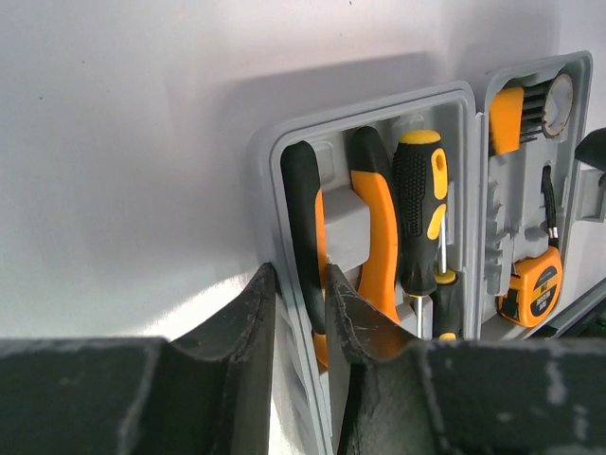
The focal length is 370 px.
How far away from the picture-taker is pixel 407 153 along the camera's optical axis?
155mm

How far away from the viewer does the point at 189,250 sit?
0.453 ft

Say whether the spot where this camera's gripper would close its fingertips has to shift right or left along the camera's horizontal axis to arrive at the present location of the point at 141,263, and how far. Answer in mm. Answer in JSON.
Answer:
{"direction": "left", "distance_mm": 55}

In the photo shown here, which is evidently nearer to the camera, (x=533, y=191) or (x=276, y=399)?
(x=276, y=399)

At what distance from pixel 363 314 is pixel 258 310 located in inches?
1.07

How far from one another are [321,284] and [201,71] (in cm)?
8.8

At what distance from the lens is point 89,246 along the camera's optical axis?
4.66 inches

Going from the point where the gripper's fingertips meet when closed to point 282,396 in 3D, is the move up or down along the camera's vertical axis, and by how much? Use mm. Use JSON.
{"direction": "down", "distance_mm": 64}

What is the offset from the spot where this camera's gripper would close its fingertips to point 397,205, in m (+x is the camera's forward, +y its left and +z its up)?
(0.014, -0.043, 0.029)

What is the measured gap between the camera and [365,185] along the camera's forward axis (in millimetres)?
156

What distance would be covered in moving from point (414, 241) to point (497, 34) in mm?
140

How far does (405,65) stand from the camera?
0.583 ft

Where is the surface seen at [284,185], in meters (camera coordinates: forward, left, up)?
(0.133, 0.008, 0.015)

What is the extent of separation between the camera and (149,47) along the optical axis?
11.5 centimetres

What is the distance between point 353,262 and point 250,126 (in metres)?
0.071

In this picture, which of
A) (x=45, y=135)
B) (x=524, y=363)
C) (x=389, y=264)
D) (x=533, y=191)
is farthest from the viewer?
(x=533, y=191)

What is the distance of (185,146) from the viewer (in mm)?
128

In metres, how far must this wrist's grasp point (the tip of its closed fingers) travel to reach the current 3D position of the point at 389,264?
0.044

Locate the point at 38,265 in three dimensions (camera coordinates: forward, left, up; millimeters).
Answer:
(111, 82, -12)

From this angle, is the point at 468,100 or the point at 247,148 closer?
the point at 247,148

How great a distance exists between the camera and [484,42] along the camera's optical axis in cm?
20.7

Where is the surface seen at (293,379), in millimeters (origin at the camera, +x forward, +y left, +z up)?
(178, 6, -73)

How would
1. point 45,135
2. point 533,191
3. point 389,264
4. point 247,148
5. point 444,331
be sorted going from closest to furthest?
point 45,135, point 247,148, point 389,264, point 444,331, point 533,191

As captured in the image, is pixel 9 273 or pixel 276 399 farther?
pixel 276 399

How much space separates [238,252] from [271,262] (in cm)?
1.7

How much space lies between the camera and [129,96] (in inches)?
4.52

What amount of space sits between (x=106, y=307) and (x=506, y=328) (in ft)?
0.890
